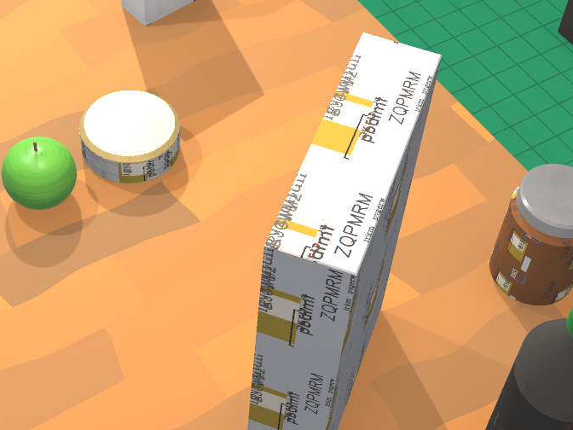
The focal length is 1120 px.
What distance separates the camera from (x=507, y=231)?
34.37 inches

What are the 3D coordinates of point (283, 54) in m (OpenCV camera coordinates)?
(-0.003, -0.154, 1.076)

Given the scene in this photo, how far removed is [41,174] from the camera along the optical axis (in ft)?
2.940

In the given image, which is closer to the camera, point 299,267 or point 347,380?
point 299,267

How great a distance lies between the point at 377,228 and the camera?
60.9 centimetres

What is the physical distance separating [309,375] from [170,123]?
364 millimetres

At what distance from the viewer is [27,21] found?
107.9 centimetres

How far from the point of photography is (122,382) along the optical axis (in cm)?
83.9

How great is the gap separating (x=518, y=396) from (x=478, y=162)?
1.035 ft

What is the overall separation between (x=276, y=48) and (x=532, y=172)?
12.71 inches

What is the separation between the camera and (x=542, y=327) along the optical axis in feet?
2.403

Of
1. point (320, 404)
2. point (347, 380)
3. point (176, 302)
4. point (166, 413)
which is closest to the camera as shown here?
point (320, 404)

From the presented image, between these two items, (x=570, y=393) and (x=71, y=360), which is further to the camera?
(x=71, y=360)

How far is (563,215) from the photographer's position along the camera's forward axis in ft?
2.742

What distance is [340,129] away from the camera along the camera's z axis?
63.8cm

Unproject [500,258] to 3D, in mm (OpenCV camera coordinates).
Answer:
(171, 34, 896)

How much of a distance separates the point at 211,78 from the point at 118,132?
13.6 cm
